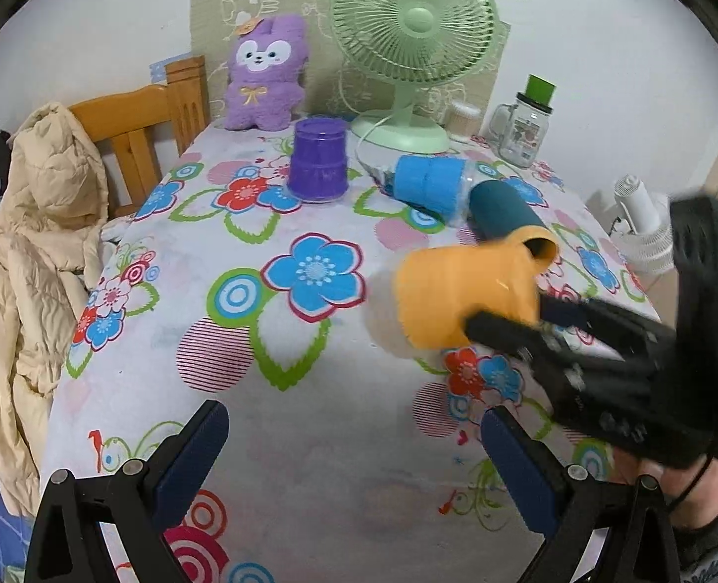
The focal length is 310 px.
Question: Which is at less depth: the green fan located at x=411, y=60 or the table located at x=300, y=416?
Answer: The table.

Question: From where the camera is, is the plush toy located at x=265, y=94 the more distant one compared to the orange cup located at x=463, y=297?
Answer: Yes.

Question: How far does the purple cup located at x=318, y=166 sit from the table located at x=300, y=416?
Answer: 227 millimetres.

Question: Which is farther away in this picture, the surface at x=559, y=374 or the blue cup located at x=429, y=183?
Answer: The blue cup located at x=429, y=183.

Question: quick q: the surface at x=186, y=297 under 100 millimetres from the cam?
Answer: No.

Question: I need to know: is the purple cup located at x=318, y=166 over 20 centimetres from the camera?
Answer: Yes.

